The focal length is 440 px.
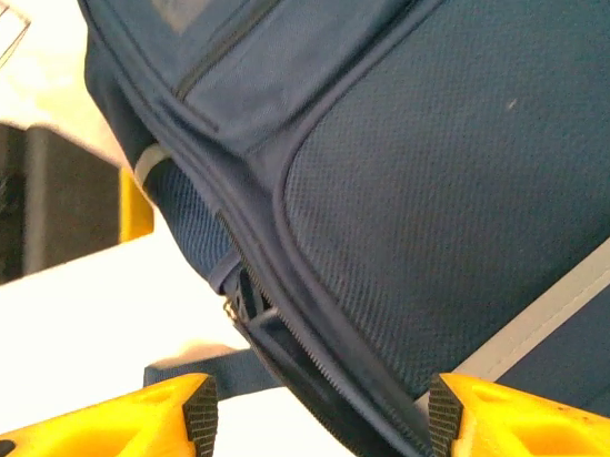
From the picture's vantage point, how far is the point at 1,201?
161 mm

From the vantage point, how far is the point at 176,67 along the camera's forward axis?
7.85 inches

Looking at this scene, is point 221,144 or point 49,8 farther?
point 49,8

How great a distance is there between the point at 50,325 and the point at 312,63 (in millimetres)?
248

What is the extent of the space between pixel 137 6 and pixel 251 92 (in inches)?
3.20

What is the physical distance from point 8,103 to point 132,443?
1.234 ft

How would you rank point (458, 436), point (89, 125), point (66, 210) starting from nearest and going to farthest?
1. point (458, 436)
2. point (66, 210)
3. point (89, 125)

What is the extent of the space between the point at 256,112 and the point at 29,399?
25.0cm

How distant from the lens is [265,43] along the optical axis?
18.3 cm

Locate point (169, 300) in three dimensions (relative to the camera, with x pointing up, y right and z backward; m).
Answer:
(-0.044, -0.084, -0.274)

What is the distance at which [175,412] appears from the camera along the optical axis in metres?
0.074

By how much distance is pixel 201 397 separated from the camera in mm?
86

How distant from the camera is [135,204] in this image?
0.201 meters

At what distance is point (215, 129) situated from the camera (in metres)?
0.189

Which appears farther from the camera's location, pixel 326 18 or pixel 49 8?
pixel 49 8

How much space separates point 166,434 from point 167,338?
0.696 feet

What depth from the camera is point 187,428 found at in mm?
78

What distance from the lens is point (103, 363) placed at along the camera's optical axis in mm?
278

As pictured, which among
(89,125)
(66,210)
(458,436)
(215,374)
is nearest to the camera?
(458,436)

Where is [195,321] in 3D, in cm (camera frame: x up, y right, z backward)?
(-5.6, -6.6, -26.6)

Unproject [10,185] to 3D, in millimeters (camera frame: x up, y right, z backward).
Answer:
(16, -108, -163)

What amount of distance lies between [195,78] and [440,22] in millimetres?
106
